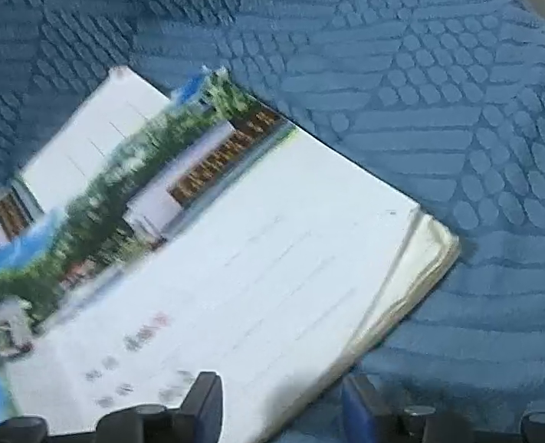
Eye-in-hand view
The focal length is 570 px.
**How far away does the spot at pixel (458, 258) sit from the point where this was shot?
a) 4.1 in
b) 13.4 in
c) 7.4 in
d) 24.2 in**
c

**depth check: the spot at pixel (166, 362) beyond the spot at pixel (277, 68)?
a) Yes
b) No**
b

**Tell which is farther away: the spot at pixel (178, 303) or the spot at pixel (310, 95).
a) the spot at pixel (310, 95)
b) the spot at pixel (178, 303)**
a

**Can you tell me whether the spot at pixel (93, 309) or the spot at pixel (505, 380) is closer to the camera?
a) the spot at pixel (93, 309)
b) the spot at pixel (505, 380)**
b

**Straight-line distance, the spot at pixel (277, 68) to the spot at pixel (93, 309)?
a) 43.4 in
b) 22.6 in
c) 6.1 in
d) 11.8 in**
c

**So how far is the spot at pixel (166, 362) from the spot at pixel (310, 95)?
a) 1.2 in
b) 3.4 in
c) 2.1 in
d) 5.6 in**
d

